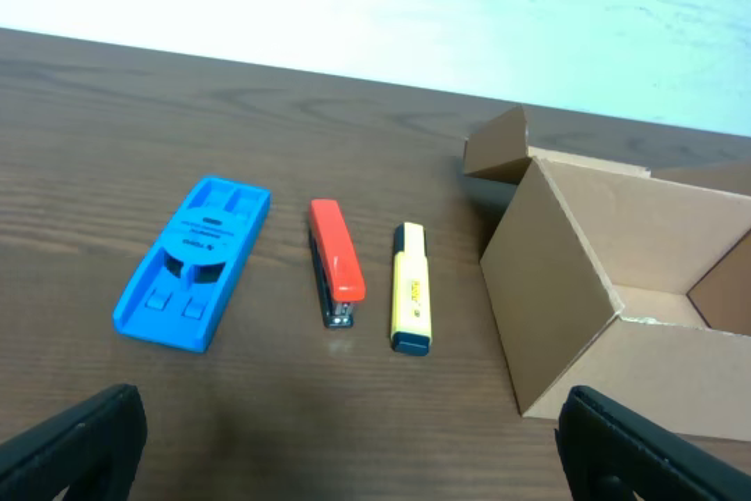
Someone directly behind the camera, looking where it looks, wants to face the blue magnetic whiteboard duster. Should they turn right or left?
left
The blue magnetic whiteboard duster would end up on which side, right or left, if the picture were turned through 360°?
left
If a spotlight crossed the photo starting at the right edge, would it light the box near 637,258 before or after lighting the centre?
before
